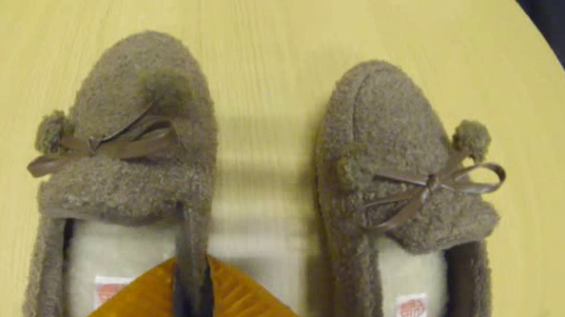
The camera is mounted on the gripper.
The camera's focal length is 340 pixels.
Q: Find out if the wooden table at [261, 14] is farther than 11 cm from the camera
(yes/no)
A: yes
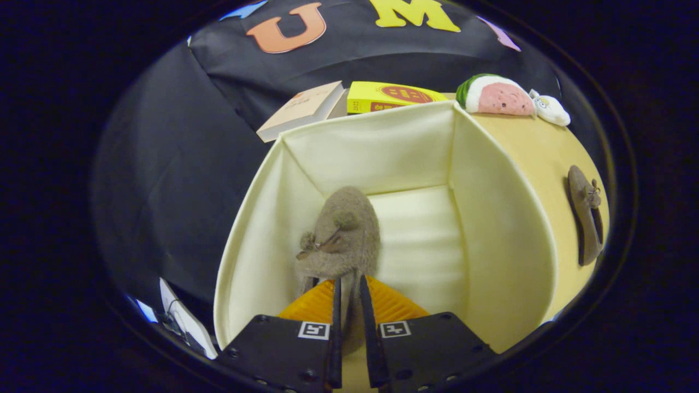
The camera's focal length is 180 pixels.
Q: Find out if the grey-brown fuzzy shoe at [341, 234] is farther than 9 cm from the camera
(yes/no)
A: yes
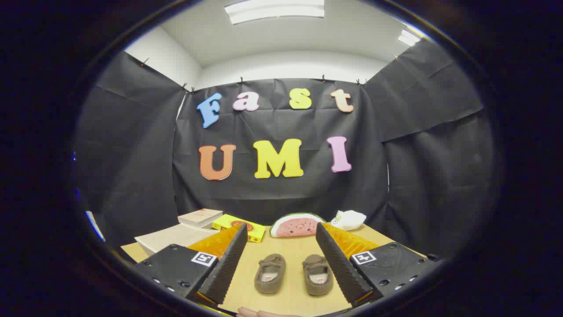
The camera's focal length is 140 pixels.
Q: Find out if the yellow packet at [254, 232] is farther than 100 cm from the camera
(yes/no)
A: no
